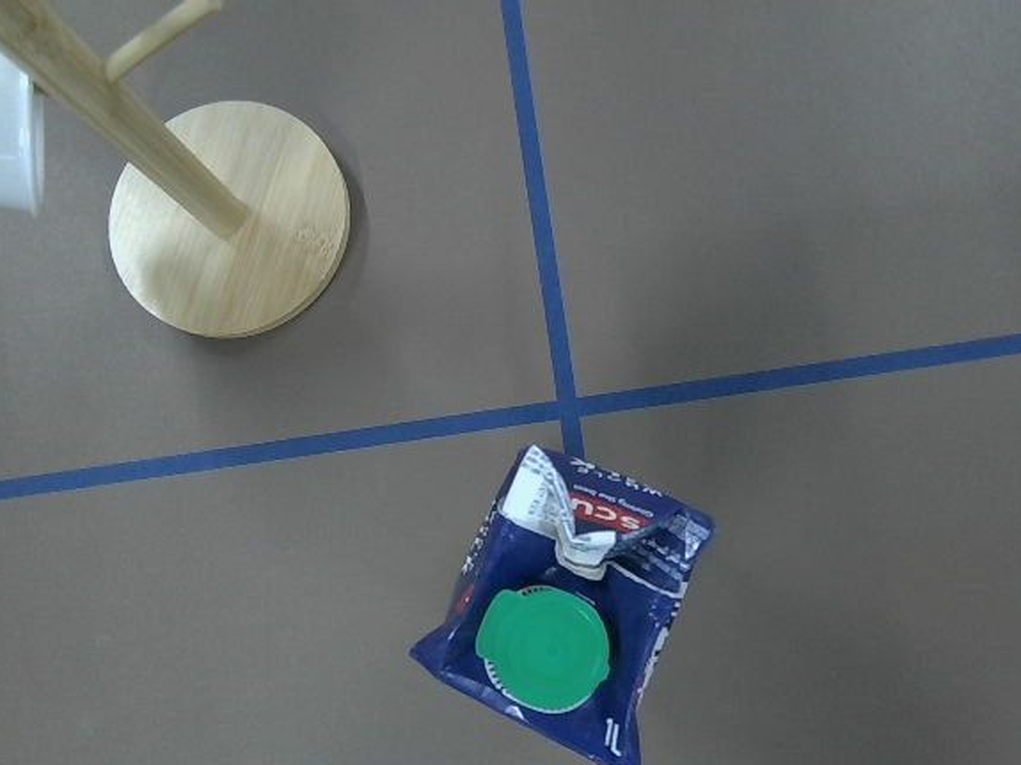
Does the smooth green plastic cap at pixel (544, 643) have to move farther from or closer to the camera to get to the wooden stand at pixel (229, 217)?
Farther.
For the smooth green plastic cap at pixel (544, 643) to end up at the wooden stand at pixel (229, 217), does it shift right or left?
Left.
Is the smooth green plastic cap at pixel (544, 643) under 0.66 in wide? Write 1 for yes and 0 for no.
0
